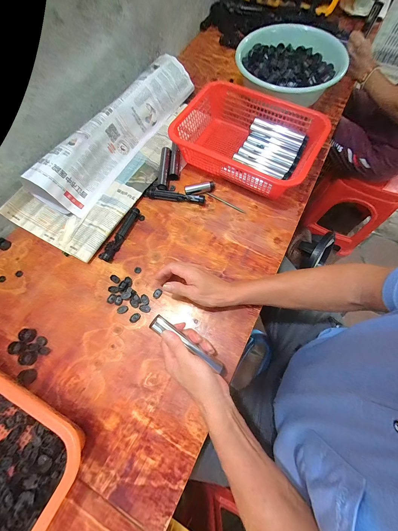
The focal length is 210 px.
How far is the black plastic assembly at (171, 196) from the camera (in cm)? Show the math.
Opposite edges: (146, 192), (205, 203)
True size ≈ 15.0 cm
Apparent size = √((205 − 146)² + (203 − 192)²) = 60 px
Depth = focal length × true size / apparent size = 210 × 15.0 / 60 = 52.5 cm
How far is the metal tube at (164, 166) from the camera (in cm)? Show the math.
Opposite edges: (165, 147), (162, 190)
True size ≈ 11.4 cm
Apparent size = √((165 − 162)² + (190 − 147)²) = 43 px
Depth = focal length × true size / apparent size = 210 × 11.4 / 43 = 55.7 cm
